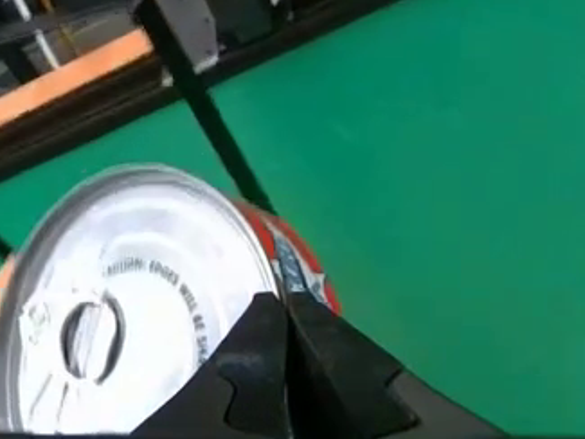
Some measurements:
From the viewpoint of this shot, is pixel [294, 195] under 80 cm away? yes
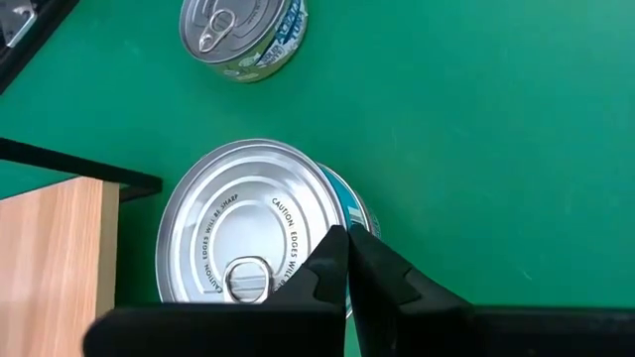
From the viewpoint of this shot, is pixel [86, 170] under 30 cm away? yes
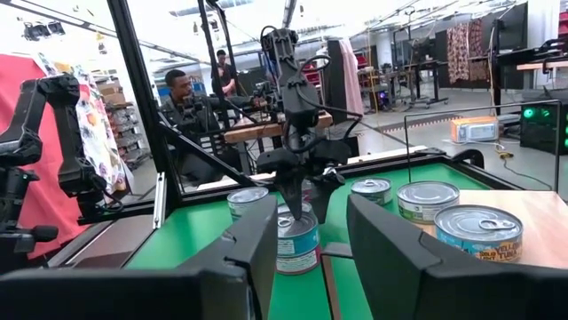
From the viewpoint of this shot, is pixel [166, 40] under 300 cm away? no
